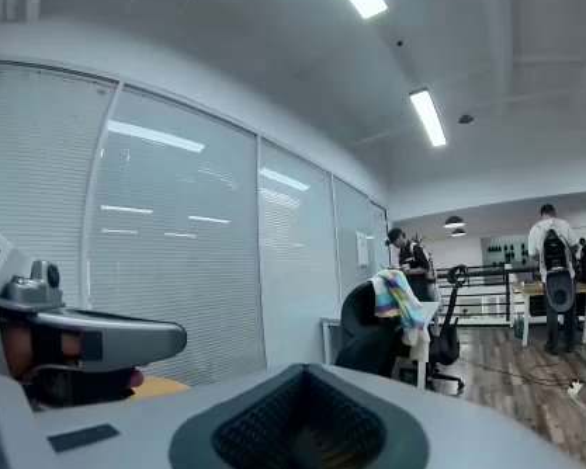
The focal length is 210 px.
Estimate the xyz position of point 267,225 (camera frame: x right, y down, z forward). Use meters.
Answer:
(-0.197, -0.071, 1.655)

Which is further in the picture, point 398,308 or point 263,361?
point 263,361

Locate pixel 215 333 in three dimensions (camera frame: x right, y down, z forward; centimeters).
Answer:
(-48.6, 60.1, 119.7)

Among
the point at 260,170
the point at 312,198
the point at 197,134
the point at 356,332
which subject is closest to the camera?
the point at 356,332

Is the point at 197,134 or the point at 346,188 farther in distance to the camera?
the point at 346,188

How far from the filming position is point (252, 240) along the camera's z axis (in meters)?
1.524

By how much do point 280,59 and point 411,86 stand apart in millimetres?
1747

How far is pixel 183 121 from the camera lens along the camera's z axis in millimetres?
1262

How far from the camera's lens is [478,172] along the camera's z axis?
295.2cm

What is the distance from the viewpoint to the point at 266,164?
1.747 meters

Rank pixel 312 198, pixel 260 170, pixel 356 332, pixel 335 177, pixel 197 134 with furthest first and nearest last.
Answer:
pixel 335 177 > pixel 312 198 > pixel 260 170 > pixel 197 134 > pixel 356 332

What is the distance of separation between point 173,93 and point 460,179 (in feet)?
13.939

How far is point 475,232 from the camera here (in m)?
5.847

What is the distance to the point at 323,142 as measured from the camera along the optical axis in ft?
8.175

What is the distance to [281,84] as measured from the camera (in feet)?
6.779

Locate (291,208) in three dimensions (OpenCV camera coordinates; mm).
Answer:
(-14, -231, 1888)

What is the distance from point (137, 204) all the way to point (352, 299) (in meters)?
1.144

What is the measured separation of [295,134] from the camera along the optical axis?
2121 mm

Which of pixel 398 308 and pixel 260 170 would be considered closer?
pixel 398 308

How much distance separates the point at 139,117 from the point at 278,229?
1.236 meters

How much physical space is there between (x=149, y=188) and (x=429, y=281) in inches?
107.53

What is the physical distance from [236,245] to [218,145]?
718 millimetres

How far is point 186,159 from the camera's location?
1.252 metres
